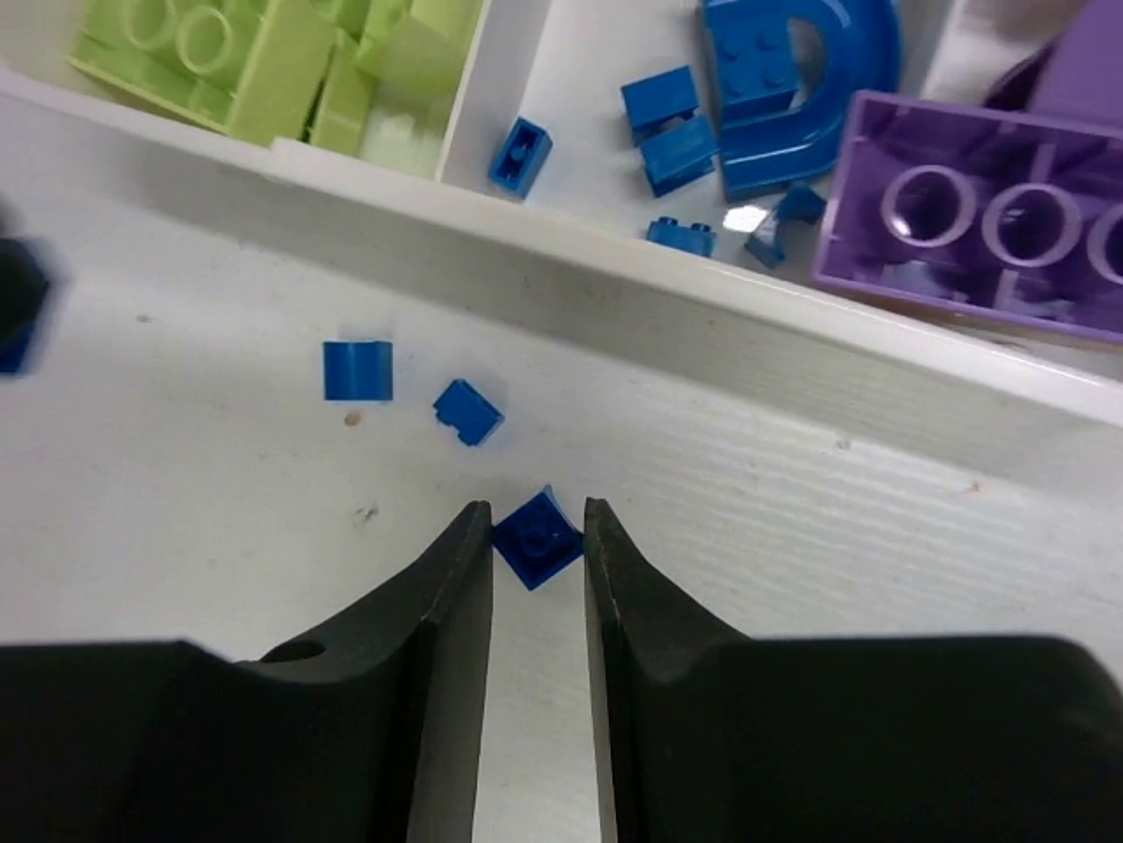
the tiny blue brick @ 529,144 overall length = 16 mm
